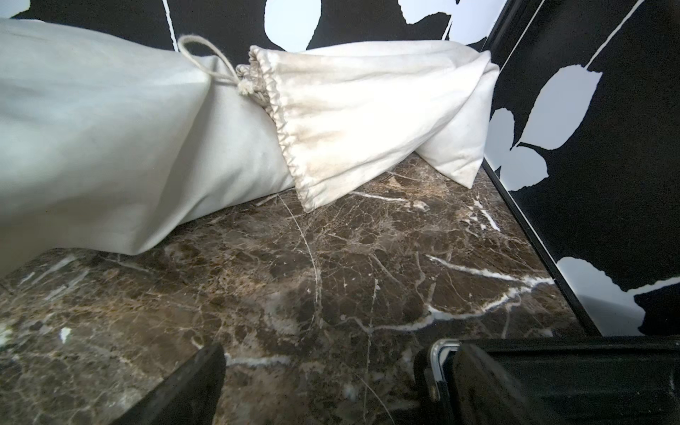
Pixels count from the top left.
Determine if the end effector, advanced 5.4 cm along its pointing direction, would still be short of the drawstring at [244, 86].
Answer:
yes
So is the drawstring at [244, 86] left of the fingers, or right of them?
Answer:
left
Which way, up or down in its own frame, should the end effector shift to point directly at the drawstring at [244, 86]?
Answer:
up
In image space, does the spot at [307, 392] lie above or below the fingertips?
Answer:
below
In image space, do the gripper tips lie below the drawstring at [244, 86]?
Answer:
yes
